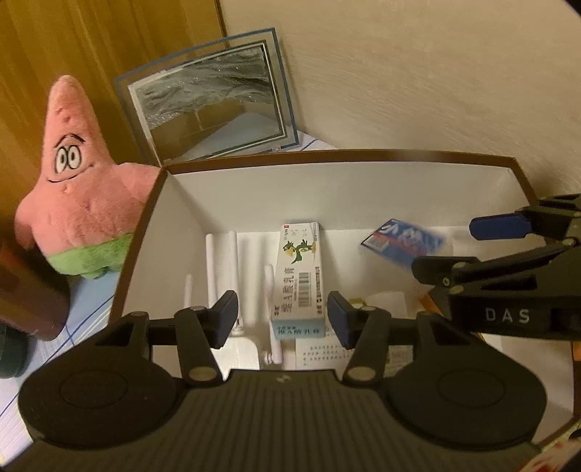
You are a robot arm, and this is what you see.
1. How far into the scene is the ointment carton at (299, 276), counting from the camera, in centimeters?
Approx. 21.2cm
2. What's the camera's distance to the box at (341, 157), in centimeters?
Approx. 20.9cm
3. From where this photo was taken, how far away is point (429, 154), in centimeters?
Approx. 19.7cm
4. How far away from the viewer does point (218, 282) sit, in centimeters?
Approx. 28.0cm
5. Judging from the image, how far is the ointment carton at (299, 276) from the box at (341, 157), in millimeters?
Approx. 101mm
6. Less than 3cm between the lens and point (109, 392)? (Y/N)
N
